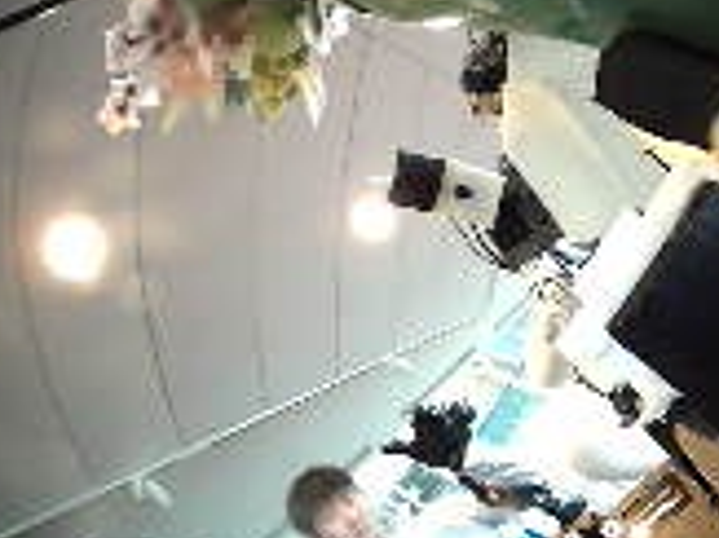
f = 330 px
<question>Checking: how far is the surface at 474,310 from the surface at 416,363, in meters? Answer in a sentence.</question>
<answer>The vector from the surface at 474,310 to the surface at 416,363 has a length of 0.925 meters.</answer>
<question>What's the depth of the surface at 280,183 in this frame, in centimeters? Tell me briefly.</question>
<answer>The depth of the surface at 280,183 is 179.3 centimeters.</answer>
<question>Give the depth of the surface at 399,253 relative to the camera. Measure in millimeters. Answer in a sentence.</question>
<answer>The surface at 399,253 has a depth from the camera of 2499 millimeters.</answer>
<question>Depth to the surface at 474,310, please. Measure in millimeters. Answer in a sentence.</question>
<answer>The estimated depth of the surface at 474,310 from the camera is 3398 millimeters.</answer>
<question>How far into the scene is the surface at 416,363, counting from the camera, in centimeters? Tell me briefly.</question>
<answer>The surface at 416,363 sits 297.6 centimeters from the camera.</answer>
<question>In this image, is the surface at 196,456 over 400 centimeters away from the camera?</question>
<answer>No.</answer>
